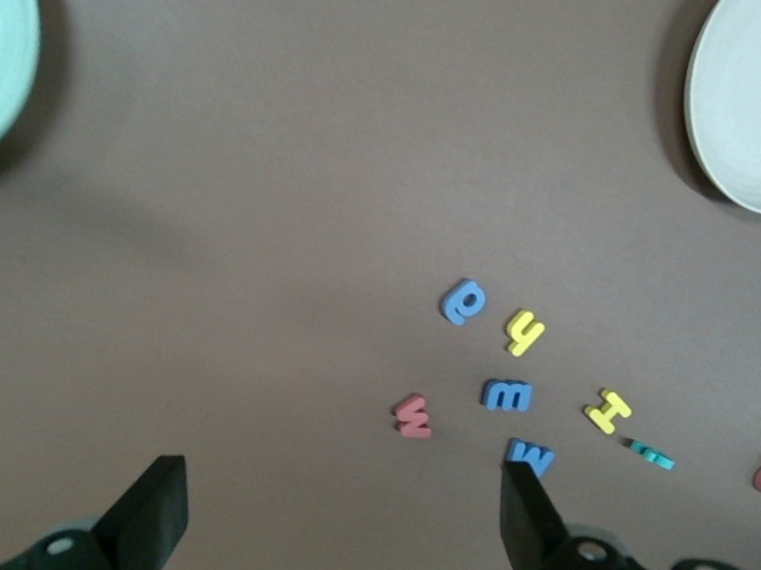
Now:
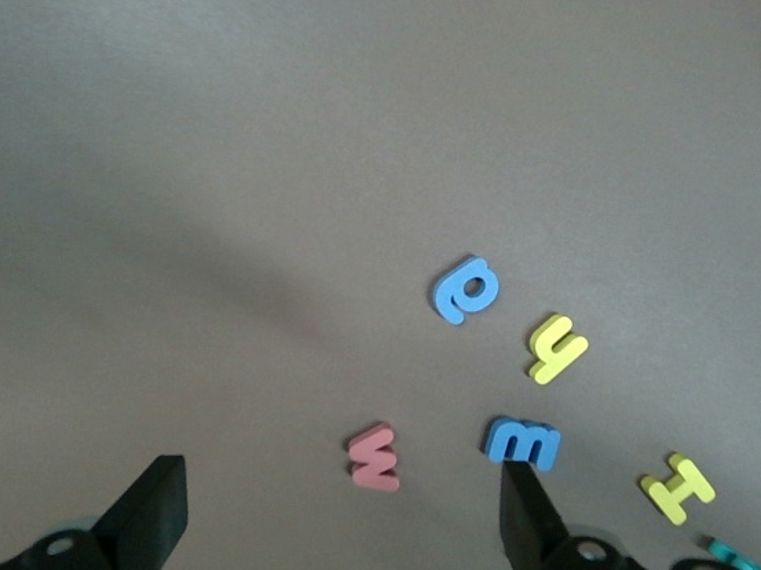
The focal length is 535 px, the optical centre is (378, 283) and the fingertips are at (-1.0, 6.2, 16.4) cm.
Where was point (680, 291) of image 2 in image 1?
[600, 286]
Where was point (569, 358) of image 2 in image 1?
[533, 337]
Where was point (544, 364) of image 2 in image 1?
[517, 343]
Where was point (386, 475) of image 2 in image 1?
[422, 427]
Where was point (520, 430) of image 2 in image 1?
[505, 387]
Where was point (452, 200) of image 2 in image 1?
[450, 244]
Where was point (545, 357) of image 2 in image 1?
[518, 338]
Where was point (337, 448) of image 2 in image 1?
[387, 413]
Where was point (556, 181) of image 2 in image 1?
[516, 224]
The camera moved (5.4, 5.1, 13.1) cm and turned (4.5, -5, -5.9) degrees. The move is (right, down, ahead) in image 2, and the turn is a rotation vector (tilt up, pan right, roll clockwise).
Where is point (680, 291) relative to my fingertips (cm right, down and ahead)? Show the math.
Same point in image 1: (600, 286)
Lens distortion: small
With the camera's turn undone = (600, 286) rotated by (-4.5, 5, 5.9) degrees = (654, 355)
Disparity in y = 355 - 291 = 64 px
Pixels from centre = 355 - 283 = 72 px
Depth = (focal length * move down - pixels from centre * move ahead) / disparity = (535 * 5.1 - 72 * 13.1) / 64 = (2728.5 - 943.2) / 64 = 1785.3 / 64 = 27.9 cm
Right of the camera = (x - centre x) * depth / focal length = (680 - 378) * 27.9 / 535 = 15.7 cm
Down from the camera = (y - centre y) * depth / focal length = (291 - 283) * 27.9 / 535 = 0.4 cm
Offset = (right, down, depth) - fingertips = (15.7, 0.4, 27.9) - (-1.0, 6.2, 16.4) = (16.7, -5.8, 11.5) cm
Between the fingers? no
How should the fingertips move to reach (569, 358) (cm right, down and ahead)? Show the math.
Same point in image 1: (533, 337)
Lens distortion: small
With the camera's turn undone = (533, 337) rotated by (-4.5, 5, 5.9) degrees = (578, 401)
Disparity in y = 401 - 358 = 43 px
Pixels from centre = 401 - 283 = 118 px
Depth = (focal length * move down - pixels from centre * move ahead) / disparity = (535 * 5.1 - 118 * 13.1) / 43 = (2728.5 - 1545.8) / 43 = 1182.7 / 43 = 27.5 cm
Right of the camera = (x - centre x) * depth / focal length = (569 - 378) * 27.5 / 535 = 9.8 cm
Down from the camera = (y - centre y) * depth / focal length = (358 - 283) * 27.5 / 535 = 3.9 cm
Offset = (right, down, depth) - fingertips = (9.8, 3.9, 27.5) - (-1.0, 6.2, 16.4) = (10.8, -2.3, 11.1) cm
Between the fingers? no
